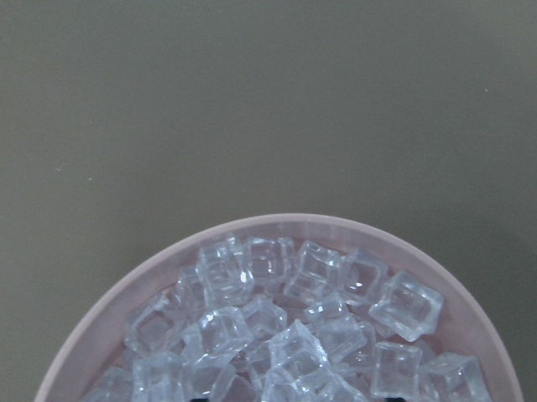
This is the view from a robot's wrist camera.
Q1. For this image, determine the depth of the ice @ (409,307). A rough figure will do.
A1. 0.18 meters

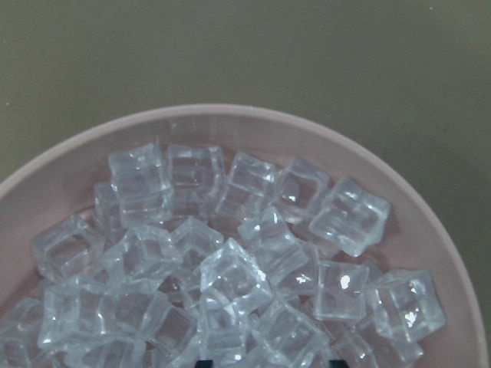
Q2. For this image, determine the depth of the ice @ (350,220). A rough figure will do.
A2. 0.15 meters

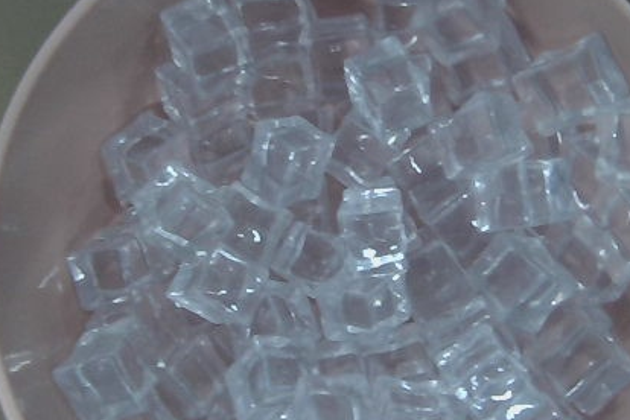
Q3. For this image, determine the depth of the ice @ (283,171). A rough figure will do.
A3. 0.24 meters

